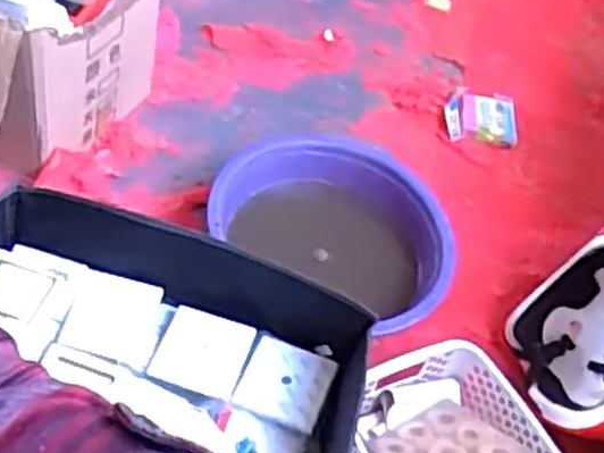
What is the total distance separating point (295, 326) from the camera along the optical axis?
0.865 metres

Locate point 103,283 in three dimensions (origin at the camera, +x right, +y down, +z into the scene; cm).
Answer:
(-21.9, 6.1, 89.1)

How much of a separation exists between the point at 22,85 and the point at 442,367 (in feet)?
1.904

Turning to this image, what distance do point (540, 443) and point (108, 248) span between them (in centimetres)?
49.3

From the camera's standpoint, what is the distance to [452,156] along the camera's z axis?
127.1cm

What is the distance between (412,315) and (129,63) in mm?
516

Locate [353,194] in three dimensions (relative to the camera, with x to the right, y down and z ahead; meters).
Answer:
(0.064, -0.043, 1.091)

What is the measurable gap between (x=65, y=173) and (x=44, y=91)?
13.4 cm

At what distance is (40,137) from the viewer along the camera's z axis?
1.019 meters

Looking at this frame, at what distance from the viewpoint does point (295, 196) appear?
110.0 cm

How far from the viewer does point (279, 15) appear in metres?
1.469

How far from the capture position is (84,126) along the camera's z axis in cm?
108.9

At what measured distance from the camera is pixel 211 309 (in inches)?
34.58

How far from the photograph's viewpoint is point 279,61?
1.353 meters

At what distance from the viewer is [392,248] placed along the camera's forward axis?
111.7 centimetres

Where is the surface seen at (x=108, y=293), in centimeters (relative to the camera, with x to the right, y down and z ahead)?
(-21.3, 7.2, 88.7)

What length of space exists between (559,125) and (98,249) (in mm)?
837
